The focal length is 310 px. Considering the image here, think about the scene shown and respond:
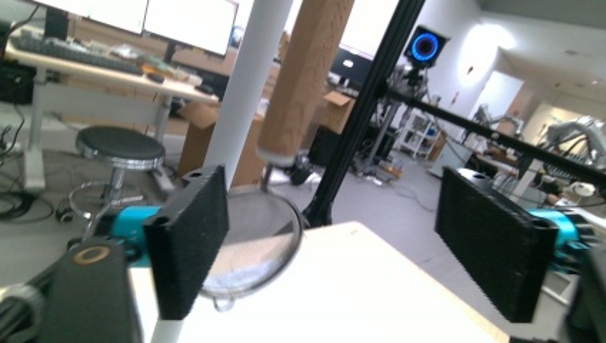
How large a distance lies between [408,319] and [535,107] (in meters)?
6.027

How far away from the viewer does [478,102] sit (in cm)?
542.8

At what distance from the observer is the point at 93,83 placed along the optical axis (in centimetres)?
164.5

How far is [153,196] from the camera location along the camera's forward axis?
1.705 m

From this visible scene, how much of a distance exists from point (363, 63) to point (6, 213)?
11.815 ft

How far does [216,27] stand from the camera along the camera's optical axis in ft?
5.761

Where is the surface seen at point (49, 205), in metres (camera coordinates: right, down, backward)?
(-1.116, 0.147, -1.352)

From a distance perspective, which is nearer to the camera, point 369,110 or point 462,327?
point 462,327

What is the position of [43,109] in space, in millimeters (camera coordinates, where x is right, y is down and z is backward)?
(-1291, -309, -1529)

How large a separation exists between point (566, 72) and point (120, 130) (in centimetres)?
628.5

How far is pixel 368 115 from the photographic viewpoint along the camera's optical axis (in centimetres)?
147.4

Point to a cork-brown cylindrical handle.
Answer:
[305,83]

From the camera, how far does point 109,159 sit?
1.110 metres

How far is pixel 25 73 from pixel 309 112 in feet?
8.919

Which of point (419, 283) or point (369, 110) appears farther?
point (369, 110)

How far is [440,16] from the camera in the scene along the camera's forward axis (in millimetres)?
4852

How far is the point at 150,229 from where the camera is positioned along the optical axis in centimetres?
6.3

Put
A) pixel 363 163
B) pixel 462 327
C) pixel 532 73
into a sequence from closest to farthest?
pixel 462 327
pixel 363 163
pixel 532 73
